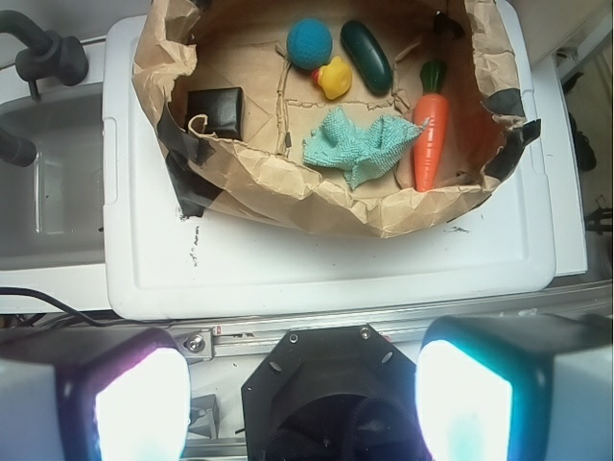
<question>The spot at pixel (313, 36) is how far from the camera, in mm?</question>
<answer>approximately 262 mm</answer>
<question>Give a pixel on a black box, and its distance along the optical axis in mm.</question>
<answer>(215, 111), 265 mm</answer>
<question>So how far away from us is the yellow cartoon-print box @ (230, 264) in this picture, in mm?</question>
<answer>not in the image</answer>
